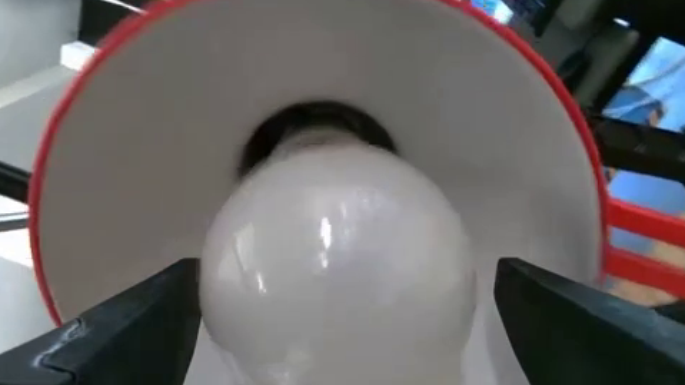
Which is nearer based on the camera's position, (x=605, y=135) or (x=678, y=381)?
(x=678, y=381)

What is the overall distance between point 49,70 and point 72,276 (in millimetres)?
3540

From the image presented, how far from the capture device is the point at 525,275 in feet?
0.314

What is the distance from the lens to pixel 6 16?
2.419 meters

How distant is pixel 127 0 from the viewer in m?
2.820

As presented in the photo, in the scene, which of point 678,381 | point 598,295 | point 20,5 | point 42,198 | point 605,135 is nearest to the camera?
point 678,381

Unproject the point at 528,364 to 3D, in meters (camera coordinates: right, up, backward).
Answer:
(0.037, -0.035, -0.095)

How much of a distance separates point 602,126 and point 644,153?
4.4 centimetres

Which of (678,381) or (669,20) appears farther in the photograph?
(669,20)

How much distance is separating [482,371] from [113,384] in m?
0.104

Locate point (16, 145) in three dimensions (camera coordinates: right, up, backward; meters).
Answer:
(-2.078, 0.301, -2.790)

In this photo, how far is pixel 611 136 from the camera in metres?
0.440

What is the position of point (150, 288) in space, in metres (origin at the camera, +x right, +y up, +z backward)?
(-0.036, -0.018, -0.084)

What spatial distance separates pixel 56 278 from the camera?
117mm

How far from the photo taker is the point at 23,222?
543 mm

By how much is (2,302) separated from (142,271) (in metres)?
3.154

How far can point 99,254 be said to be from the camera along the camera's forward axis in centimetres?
12.4

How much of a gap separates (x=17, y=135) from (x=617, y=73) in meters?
3.199

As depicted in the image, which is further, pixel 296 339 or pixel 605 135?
pixel 605 135

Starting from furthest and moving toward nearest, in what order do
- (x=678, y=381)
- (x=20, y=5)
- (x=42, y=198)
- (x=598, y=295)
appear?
(x=20, y=5)
(x=42, y=198)
(x=598, y=295)
(x=678, y=381)

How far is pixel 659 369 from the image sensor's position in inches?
2.56

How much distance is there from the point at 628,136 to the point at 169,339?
18.67 inches

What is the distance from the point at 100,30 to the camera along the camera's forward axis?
121.62 inches
